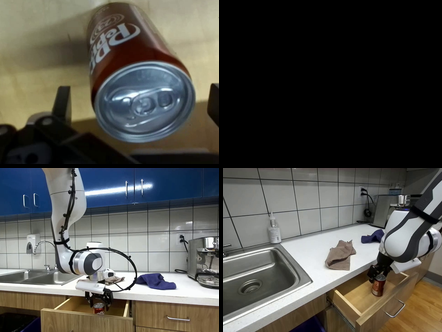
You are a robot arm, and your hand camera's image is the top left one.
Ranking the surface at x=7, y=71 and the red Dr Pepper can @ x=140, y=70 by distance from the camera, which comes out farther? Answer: the surface at x=7, y=71
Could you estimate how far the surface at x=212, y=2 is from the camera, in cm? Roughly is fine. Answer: 22 cm
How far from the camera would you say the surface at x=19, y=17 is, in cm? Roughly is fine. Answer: 21 cm
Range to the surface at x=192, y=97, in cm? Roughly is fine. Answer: 14 cm
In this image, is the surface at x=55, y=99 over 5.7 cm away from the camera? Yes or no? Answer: yes
